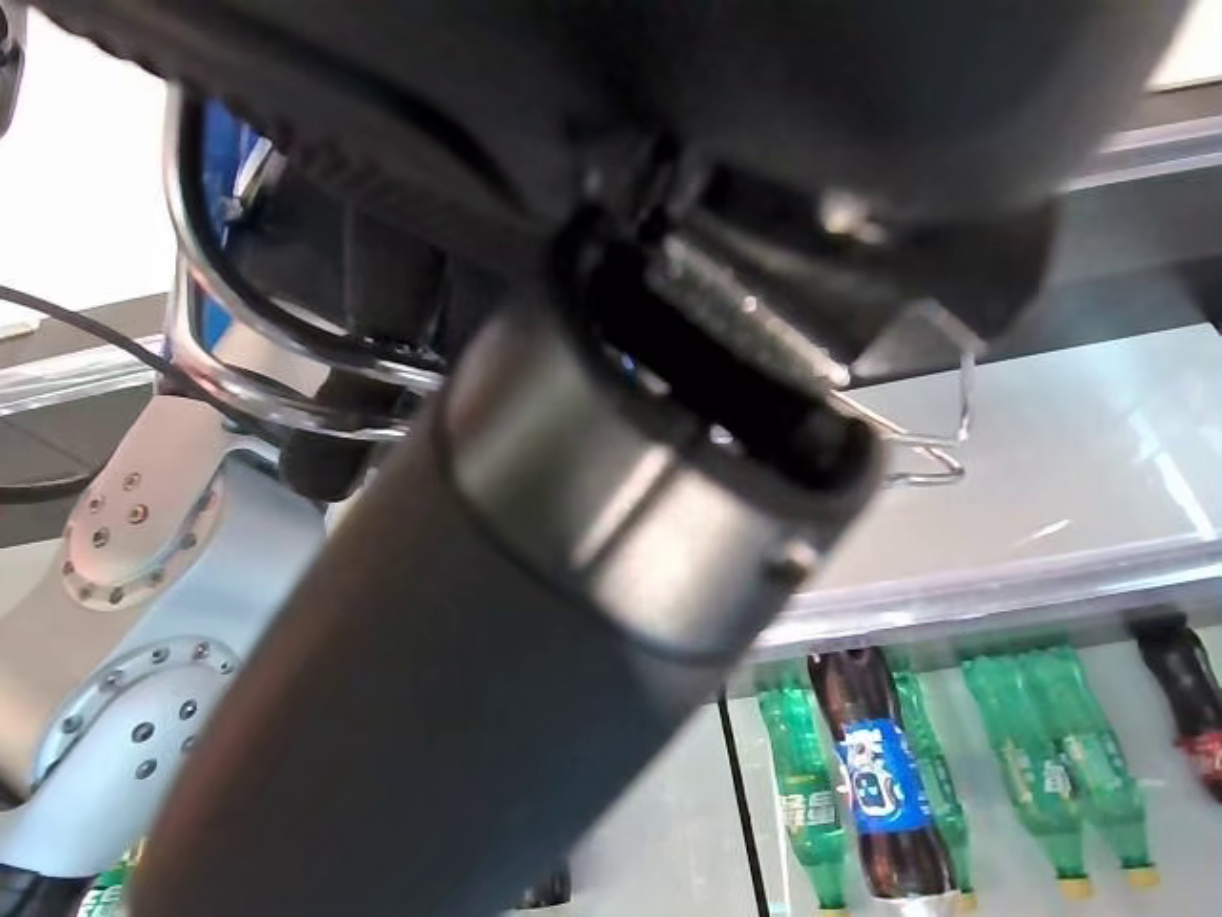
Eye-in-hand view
Which thirds line would the bottle seen at (x=905, y=860) have to cross the centre of the frame to reach: right or left?
(A) right
(B) left

B

If a sensor reports each object's distance from the lens in meters, which reading would be higher, the bottle seen at (x=905, y=860) or the green drink seen at (x=787, y=705)?
(A) the green drink
(B) the bottle

A

Is `depth(the green drink seen at (x=787, y=705)) - depth(the bottle seen at (x=905, y=860))` positive or negative?
(A) negative
(B) positive

B

